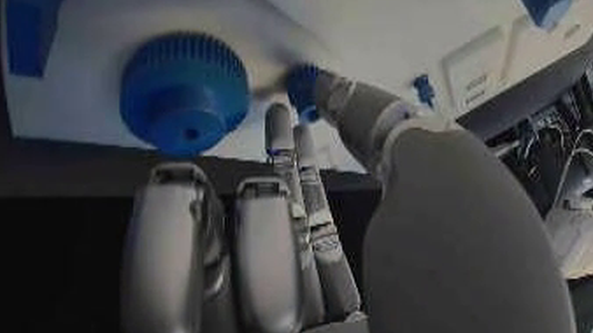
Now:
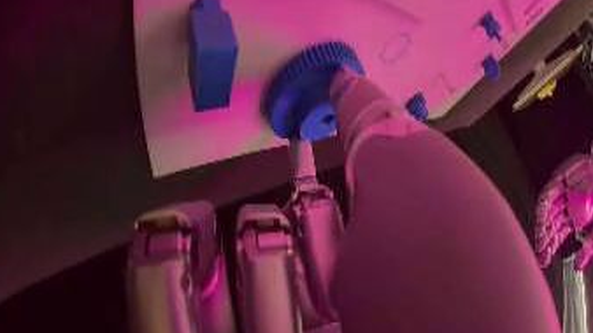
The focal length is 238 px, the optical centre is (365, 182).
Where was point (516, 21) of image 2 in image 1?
[455, 96]
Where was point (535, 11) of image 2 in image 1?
[478, 91]
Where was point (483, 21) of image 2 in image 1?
[416, 82]
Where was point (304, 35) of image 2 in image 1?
[170, 21]
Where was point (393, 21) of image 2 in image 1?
[295, 42]
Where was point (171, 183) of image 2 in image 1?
[32, 148]
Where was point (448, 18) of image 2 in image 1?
[370, 63]
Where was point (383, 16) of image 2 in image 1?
[280, 30]
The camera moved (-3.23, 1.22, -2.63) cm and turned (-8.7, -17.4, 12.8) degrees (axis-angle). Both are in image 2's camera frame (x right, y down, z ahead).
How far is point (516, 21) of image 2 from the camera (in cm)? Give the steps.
Same point in image 1: (455, 96)
Lens distortion: too large to triangulate
Estimated depth ≈ 19.9 cm
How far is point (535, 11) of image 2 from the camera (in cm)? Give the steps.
Same point in image 1: (478, 91)
Lens distortion: too large to triangulate
Estimated depth ≈ 19.9 cm
